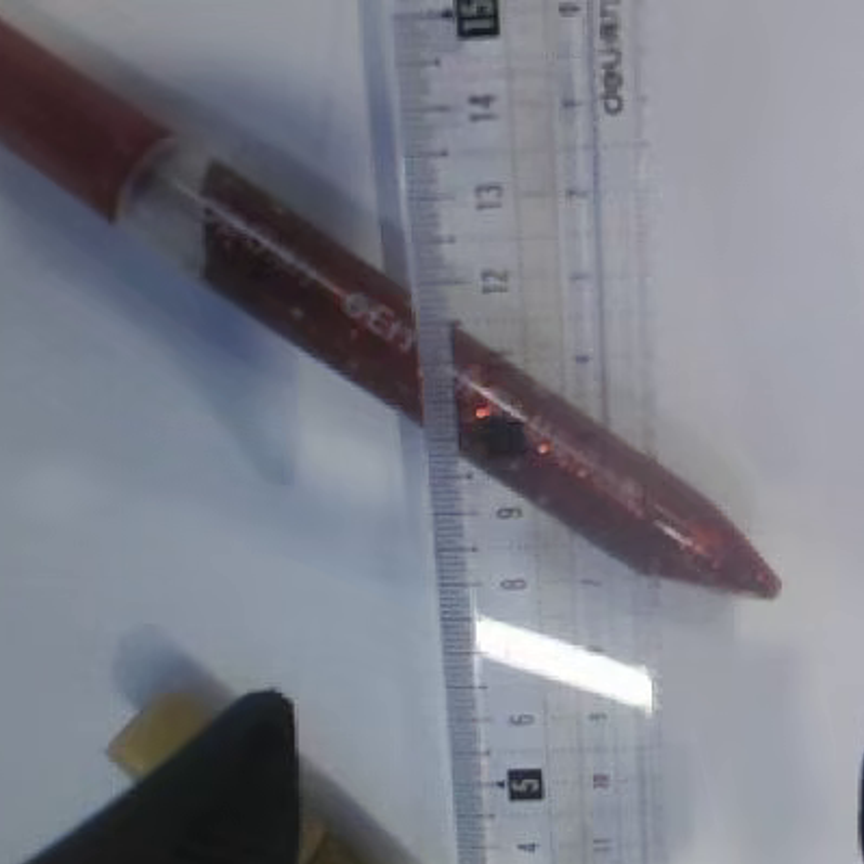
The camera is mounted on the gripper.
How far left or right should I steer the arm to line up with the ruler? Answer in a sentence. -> The arm's lateral step to align the jaws with the ruler is 0.8 cm to the left.
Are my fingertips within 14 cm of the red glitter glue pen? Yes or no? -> yes
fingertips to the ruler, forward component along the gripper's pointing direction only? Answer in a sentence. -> Depth-wise, along the approach, the ruler lies in front of the fingers by 4.3 cm.
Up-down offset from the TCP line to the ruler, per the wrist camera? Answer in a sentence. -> The up/down move of the end effector in its own frame that lines it up with the ruler is 7.1 cm up.
